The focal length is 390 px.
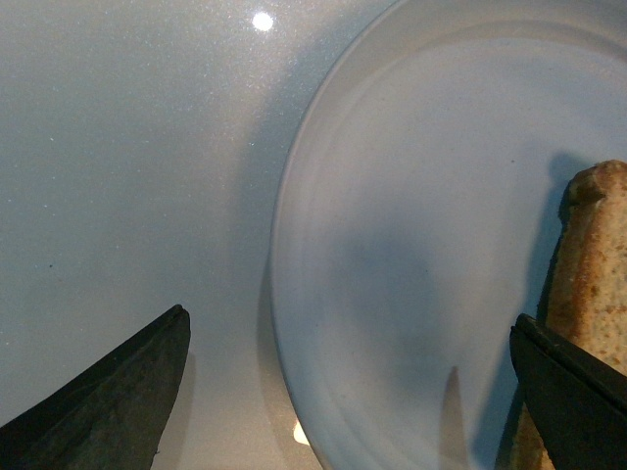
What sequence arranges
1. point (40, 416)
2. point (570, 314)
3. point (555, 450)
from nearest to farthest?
1. point (40, 416)
2. point (555, 450)
3. point (570, 314)

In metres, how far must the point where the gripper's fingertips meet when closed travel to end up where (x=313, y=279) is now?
0.021

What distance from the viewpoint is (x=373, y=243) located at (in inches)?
4.91

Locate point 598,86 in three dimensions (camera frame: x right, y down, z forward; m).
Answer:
(0.103, -0.056, 0.140)

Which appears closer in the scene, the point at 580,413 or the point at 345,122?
the point at 580,413

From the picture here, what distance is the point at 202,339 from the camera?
0.122 metres

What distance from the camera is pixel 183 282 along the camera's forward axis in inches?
4.86

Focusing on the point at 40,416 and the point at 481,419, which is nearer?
the point at 40,416

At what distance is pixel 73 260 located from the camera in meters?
0.120

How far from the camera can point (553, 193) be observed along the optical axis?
0.136 meters

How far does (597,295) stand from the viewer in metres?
0.116

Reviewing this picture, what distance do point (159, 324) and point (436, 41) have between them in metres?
0.120

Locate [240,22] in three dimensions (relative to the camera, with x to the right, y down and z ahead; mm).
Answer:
(-25, -75, 133)

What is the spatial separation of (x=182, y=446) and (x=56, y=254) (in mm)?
71

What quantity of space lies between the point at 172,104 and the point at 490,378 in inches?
5.46

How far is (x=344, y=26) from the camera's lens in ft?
0.445

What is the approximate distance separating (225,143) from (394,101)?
0.187ft

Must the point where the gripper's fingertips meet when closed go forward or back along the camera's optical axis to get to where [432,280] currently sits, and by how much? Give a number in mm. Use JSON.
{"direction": "forward", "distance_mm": 26}

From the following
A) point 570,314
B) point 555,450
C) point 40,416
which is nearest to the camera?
point 40,416

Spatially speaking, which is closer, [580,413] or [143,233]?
[580,413]

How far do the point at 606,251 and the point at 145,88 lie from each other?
154mm

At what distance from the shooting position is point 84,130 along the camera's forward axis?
12.4cm

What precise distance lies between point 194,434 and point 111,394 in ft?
0.200

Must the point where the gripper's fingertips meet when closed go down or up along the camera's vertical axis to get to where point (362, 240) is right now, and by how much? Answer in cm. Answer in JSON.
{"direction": "up", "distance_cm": 2.1}

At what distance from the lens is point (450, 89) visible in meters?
0.132

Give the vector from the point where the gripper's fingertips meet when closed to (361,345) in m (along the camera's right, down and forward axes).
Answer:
(0.006, 0.011, 0.020)

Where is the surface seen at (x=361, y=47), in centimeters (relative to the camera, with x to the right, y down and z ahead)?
(1.4, -5.8, 11.6)
